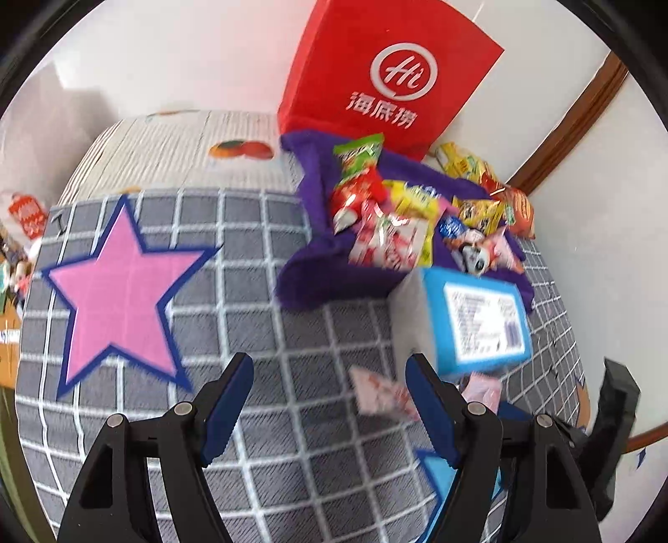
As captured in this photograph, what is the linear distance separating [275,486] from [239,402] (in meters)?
0.101

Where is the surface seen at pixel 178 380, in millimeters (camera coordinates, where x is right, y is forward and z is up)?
(-105, 148, -63)

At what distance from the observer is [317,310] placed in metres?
0.211

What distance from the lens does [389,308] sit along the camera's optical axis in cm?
23.3

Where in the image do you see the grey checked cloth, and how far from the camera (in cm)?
(259, 234), 22.3 cm

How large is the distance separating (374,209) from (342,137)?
0.474 feet

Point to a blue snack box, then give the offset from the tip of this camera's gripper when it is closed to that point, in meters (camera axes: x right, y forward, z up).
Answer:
[472,322], offset (0.117, 0.056, 0.009)

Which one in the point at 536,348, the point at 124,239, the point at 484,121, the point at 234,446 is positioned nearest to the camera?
the point at 234,446

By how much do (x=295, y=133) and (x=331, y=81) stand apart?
0.078m

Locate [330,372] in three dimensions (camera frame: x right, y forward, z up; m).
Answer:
(0.001, 0.190, -0.063)

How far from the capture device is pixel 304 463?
15.1cm

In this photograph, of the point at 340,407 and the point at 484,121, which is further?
the point at 484,121

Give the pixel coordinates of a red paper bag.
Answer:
[388,71]

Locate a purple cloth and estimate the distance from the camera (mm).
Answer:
(309, 272), 189 mm

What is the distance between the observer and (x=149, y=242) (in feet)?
0.595

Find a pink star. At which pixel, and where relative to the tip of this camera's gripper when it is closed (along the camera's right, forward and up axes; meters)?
(121, 293), offset (-0.166, 0.026, 0.033)

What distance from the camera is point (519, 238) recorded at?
44.3 centimetres

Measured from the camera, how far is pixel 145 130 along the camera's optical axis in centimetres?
23.9

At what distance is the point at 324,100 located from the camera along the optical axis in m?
0.247

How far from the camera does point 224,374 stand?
8.9 cm

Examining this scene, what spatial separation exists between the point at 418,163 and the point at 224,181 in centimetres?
27.0

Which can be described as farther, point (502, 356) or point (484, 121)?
point (484, 121)
